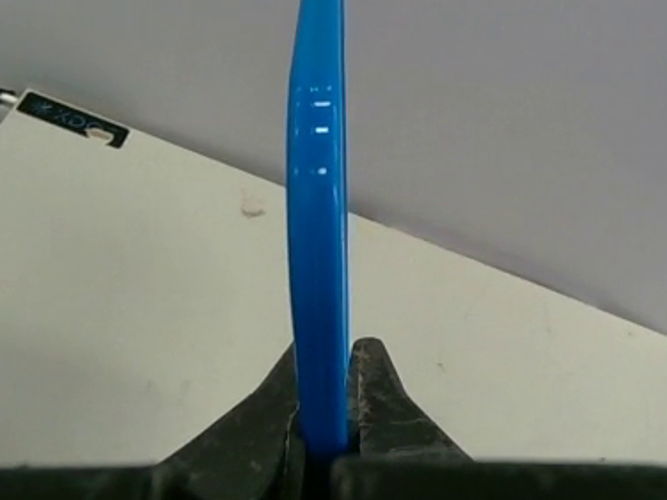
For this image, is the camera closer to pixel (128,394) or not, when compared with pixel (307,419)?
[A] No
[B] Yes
A

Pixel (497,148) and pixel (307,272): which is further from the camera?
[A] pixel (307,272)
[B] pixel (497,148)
B

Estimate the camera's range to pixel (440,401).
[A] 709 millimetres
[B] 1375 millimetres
A

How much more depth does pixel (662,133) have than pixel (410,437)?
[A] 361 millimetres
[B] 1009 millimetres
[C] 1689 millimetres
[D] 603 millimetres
D

